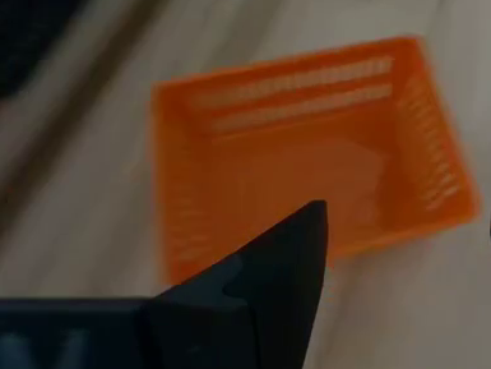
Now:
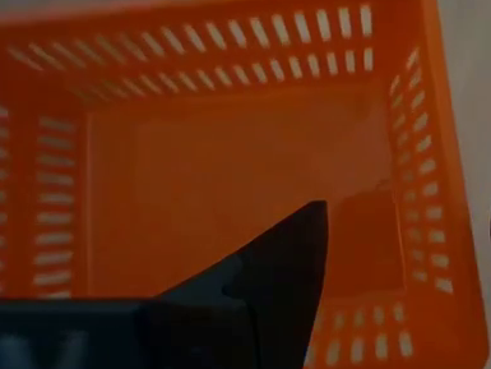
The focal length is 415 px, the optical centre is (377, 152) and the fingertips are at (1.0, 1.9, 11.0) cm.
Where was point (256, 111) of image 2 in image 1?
[318, 131]
